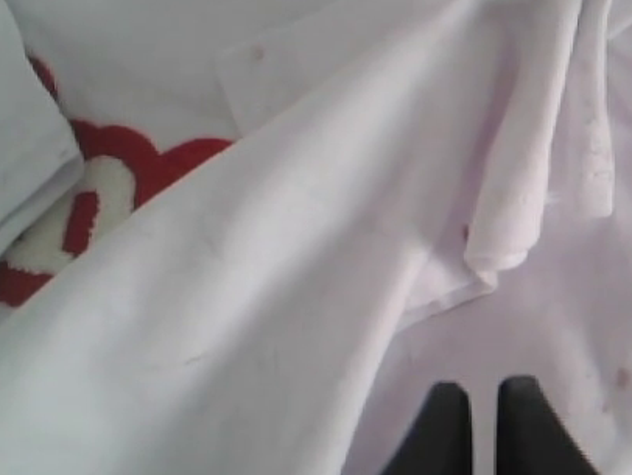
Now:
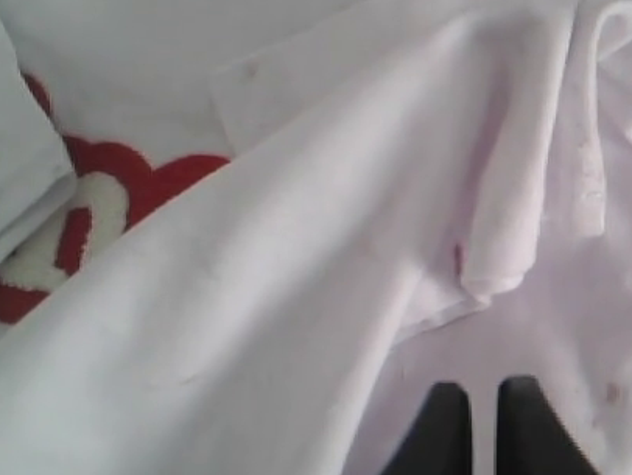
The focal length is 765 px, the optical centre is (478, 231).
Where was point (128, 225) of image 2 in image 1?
[134, 208]
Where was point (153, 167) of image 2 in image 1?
[160, 151]
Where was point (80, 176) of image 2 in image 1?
[87, 160]
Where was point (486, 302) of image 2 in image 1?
[492, 284]
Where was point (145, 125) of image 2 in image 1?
[151, 109]
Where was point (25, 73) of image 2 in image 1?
[30, 56]
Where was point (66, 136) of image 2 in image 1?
[72, 120]
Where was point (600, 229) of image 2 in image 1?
[608, 210]
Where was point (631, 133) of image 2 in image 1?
out of view
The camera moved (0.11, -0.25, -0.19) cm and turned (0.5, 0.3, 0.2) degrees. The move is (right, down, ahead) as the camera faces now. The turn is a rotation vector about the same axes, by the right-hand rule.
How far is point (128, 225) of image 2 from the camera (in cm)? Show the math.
Match in image 1: (134, 208)
Lens distortion: small
Corrected for the turn = (134, 208) rotated by (-0.5, -0.3, -0.2) degrees = (129, 216)
Shift in y = 216 - 225 = -9 px, too small to triangulate
Estimated depth ≈ 25.7 cm
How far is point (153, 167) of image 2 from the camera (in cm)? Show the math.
Match in image 1: (160, 151)
Lens distortion: small
Corrected for the turn = (160, 151) rotated by (-0.5, -0.3, -0.2) degrees = (155, 159)
Shift in y = 159 - 167 = -8 px, too small to triangulate
Estimated depth ≈ 25.6 cm
